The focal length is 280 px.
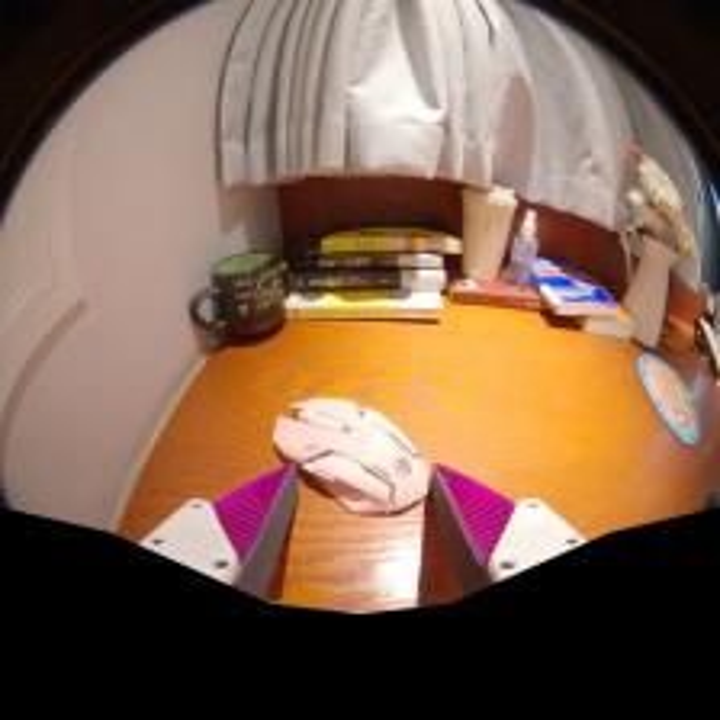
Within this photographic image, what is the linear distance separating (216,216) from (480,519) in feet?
1.327

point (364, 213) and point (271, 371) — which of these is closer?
point (271, 371)

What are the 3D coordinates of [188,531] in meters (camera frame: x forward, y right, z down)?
(0.071, -0.062, 0.062)

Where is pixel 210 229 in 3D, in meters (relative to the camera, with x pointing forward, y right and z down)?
(0.294, -0.192, -0.165)

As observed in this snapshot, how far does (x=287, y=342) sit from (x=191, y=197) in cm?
22.2

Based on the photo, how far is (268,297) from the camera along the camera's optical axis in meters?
0.312

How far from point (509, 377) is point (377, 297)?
0.197 m

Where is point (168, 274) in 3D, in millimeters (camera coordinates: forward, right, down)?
(235, -202, -89)

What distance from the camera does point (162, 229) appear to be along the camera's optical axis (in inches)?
8.21

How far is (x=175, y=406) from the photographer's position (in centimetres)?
25.6

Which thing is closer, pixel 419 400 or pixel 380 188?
pixel 419 400

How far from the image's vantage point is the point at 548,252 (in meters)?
0.470

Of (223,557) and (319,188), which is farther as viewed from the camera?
(319,188)

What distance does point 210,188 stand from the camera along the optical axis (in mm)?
270

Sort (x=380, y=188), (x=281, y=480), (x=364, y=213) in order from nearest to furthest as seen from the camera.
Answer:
(x=281, y=480) < (x=380, y=188) < (x=364, y=213)

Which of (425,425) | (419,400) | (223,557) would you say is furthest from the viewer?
(419,400)

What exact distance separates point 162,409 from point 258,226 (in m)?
0.337

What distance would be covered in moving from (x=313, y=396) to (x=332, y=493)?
107 millimetres

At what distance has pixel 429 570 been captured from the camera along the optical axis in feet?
0.456

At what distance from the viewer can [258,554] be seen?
7.7cm

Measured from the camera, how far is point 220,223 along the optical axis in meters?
0.312

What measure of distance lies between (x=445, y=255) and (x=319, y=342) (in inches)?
12.06

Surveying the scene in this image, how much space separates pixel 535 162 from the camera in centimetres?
33.9
